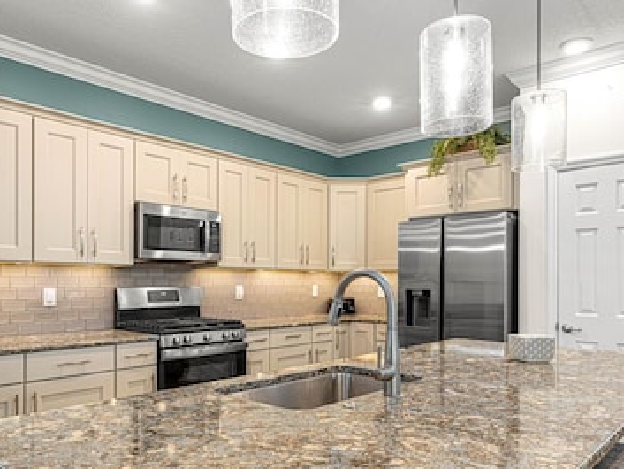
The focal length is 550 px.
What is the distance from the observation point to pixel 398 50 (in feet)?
12.2

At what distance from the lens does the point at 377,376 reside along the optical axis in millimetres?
1850

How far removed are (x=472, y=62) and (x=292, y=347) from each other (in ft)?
10.3

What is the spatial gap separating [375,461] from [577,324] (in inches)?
125

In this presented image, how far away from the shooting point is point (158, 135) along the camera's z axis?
4.14 m

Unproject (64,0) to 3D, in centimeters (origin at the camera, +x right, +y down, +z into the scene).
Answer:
(-134, -125, 299)

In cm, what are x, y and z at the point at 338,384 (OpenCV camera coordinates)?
(10, 56, 200)

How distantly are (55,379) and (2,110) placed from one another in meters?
1.62

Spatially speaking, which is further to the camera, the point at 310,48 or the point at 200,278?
the point at 200,278

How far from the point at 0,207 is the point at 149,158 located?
1101mm

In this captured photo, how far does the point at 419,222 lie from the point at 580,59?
5.09 feet

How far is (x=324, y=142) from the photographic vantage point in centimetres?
588

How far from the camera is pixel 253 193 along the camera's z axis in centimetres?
476

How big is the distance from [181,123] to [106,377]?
2212 millimetres

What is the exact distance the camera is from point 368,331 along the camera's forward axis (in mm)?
5093

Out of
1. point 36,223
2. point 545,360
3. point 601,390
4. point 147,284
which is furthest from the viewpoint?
point 147,284

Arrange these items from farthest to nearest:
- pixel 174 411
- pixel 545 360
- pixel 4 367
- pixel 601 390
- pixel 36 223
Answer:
pixel 36 223
pixel 4 367
pixel 545 360
pixel 601 390
pixel 174 411

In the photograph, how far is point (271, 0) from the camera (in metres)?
1.30

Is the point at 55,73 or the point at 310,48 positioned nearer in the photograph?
the point at 310,48

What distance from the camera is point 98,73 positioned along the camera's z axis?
153 inches

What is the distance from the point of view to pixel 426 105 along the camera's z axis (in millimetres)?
2005

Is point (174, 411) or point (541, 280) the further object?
point (541, 280)

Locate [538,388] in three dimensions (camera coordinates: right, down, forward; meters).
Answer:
(0.70, 0.48, 1.72)
